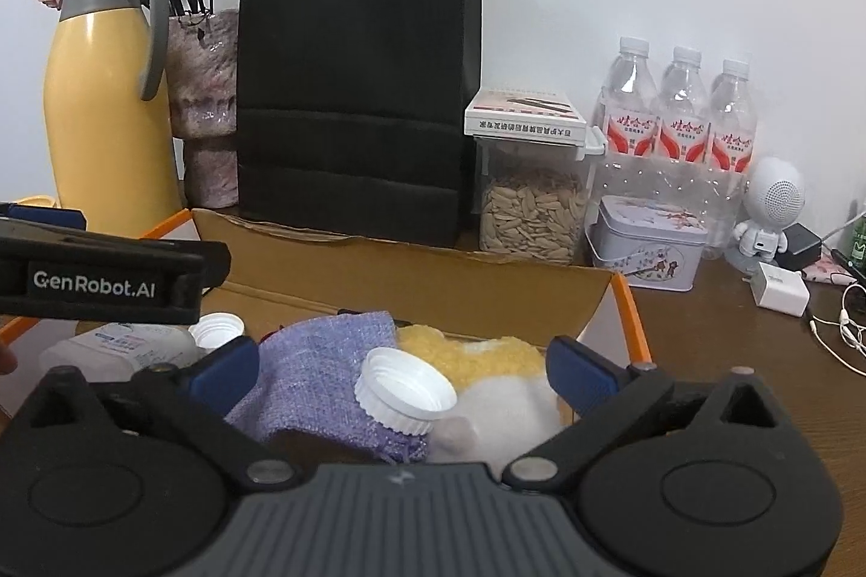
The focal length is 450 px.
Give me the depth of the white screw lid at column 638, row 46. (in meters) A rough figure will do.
about 0.39 meters
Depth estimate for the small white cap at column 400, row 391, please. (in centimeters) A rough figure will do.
about 16 centimeters
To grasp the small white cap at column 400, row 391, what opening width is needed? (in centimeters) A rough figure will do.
about 4 centimeters
